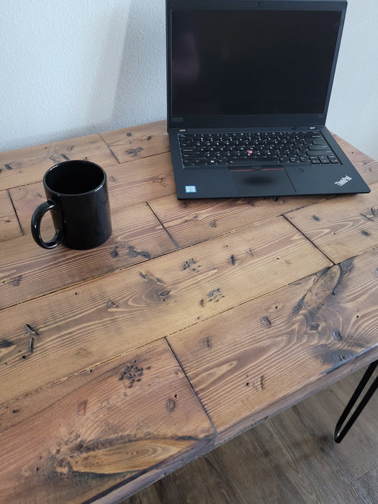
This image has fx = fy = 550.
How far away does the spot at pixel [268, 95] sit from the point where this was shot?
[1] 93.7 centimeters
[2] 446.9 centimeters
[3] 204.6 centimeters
1
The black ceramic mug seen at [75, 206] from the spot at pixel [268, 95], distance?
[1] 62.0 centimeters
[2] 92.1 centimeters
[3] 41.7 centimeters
3
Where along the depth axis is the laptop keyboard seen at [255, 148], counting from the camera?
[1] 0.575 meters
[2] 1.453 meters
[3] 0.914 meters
3
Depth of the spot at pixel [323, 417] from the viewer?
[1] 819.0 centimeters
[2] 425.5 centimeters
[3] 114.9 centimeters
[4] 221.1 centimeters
3
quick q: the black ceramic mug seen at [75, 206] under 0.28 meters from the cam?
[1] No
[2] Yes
1
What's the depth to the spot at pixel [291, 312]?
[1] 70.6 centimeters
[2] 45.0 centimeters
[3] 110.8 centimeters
1
